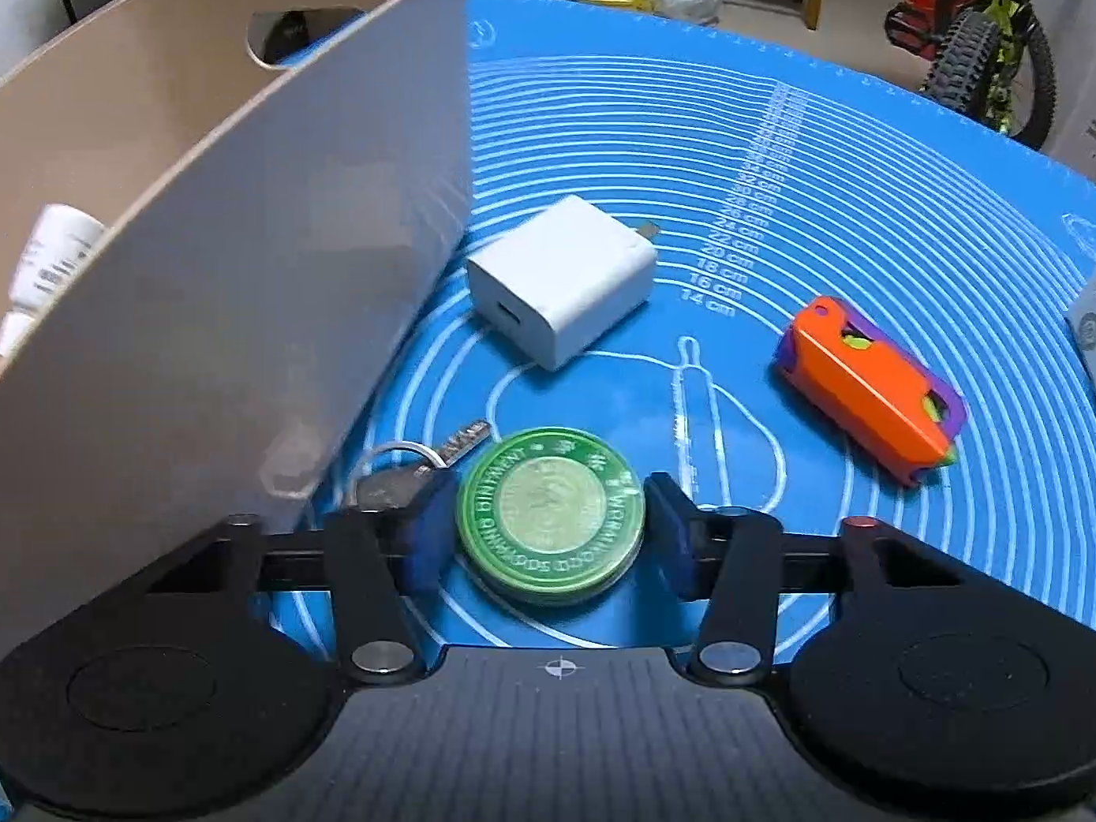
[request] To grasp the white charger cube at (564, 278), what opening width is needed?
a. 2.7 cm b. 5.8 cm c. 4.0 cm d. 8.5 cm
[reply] b.
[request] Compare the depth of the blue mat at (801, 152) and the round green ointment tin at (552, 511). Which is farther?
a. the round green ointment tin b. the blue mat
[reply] b.
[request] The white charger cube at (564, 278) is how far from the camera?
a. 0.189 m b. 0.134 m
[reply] a.
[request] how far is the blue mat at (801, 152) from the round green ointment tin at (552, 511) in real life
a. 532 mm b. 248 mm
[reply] b.
